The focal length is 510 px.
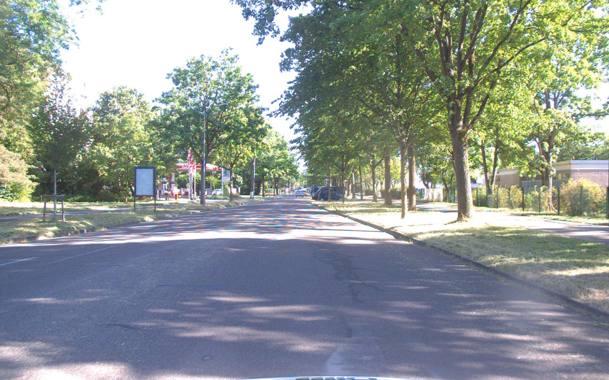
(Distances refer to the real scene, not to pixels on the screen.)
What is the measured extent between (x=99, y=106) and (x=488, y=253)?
63287mm

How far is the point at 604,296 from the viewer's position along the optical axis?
7072mm

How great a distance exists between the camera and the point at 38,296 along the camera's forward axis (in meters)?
7.22

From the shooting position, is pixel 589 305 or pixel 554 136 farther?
pixel 554 136

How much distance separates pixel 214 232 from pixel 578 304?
1275cm

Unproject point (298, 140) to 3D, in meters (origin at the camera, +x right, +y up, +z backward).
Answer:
(-1.10, 4.54, -52.06)

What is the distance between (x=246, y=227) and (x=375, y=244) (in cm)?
675

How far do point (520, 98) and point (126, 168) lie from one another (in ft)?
135

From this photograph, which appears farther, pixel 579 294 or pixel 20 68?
pixel 20 68

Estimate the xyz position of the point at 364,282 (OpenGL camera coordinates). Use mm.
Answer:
(923, -1537, -8625)

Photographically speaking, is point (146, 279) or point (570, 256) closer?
point (146, 279)

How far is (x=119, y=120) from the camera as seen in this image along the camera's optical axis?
173ft

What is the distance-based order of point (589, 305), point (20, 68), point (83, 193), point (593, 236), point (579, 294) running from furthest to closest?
point (83, 193), point (20, 68), point (593, 236), point (579, 294), point (589, 305)

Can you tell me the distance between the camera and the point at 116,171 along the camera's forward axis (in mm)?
60776

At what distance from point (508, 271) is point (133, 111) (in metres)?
59.0

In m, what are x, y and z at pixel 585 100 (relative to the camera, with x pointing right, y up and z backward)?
(19.40, 5.82, -36.02)

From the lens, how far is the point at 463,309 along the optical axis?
6.77 meters

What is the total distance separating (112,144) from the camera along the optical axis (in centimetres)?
6034

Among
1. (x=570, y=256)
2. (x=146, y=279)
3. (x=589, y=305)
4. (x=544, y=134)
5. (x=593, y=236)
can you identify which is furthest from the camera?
(x=544, y=134)

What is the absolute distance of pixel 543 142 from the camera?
3185 centimetres

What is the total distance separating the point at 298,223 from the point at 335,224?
1.71 meters

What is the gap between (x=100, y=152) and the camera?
2369 inches

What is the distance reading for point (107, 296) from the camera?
23.5 ft
